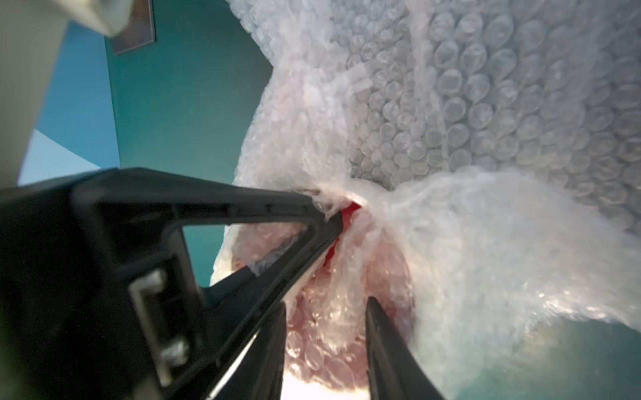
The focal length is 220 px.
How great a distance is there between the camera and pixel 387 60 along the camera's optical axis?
0.109 m

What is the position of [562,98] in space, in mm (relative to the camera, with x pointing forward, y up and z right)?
(90, 35, 97)

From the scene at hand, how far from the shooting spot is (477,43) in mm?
91

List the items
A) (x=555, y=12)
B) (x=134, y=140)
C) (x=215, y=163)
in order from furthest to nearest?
(x=134, y=140)
(x=215, y=163)
(x=555, y=12)

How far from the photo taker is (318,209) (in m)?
0.107

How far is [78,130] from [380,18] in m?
0.564

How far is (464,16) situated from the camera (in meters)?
0.093

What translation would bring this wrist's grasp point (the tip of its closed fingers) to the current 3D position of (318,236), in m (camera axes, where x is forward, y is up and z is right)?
(0.009, 0.032, -0.001)

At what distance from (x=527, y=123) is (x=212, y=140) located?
0.860ft

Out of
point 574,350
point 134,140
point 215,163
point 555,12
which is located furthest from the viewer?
point 134,140

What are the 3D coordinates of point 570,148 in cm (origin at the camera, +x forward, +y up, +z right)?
(8.9, 1.6, 10.0)

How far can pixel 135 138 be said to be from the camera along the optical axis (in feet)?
1.241

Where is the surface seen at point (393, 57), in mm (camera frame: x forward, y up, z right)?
(108, 61, 35)

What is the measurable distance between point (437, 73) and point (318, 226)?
3.24 inches

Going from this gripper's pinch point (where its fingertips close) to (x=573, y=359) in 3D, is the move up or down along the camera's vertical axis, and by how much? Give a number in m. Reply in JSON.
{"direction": "down", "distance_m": 0.030}

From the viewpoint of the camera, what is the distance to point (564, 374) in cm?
11.8

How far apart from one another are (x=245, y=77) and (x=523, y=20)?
19.5 cm

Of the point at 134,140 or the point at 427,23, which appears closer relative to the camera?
the point at 427,23

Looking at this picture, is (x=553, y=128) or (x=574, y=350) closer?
(x=553, y=128)

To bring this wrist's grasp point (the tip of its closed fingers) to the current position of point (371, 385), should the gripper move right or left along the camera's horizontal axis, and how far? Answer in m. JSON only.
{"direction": "right", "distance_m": 0.019}

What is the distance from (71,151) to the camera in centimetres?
41.2

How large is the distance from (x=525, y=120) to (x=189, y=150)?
31.4 centimetres

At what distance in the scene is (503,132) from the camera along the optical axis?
0.310 feet

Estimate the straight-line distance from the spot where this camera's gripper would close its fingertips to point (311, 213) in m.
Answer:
0.043

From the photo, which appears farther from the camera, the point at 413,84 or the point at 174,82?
the point at 174,82

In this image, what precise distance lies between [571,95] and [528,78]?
0.063 feet

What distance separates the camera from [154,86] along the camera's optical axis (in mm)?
312
